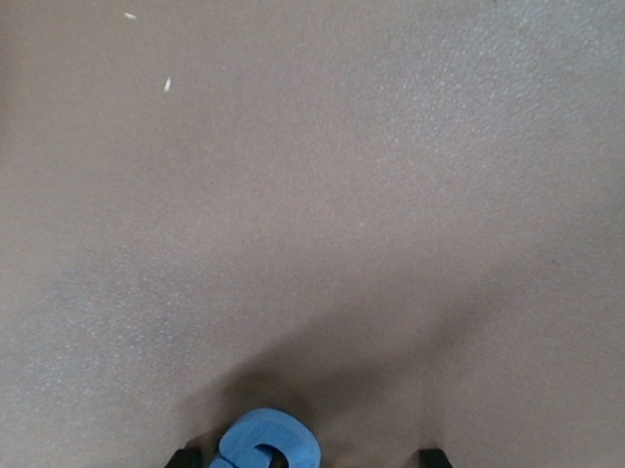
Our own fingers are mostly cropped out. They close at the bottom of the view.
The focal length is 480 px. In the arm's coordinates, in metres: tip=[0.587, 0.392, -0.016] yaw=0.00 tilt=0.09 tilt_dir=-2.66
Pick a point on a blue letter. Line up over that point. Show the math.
Blue letter: at (264, 462)
Going straight down, the gripper lands at: (309, 464)
Error right in the picture ≈ -0.011 m
Error up in the picture ≈ 0.010 m
Picture right, in the arm's axes = (cos(yaw), sin(yaw)) = (cos(0.00), sin(0.00)) = (1.000, 0.000)
Picture up, in the arm's axes = (-sin(yaw), cos(yaw)) = (0.000, 1.000)
Move = error right × picture right + error up × picture up = -0.011 × (1.000, 0.000) + 0.010 × (0.000, 1.000) = (-0.011, 0.010) m
Goal = tip + move = (0.587, 0.392) + (-0.011, 0.010) = (0.576, 0.402) m
Length of the move = √((-0.011)² + 0.010²) = 0.015 m
Lined up to begin with (within 0.02 m)? 0.015 < 0.02, so yes
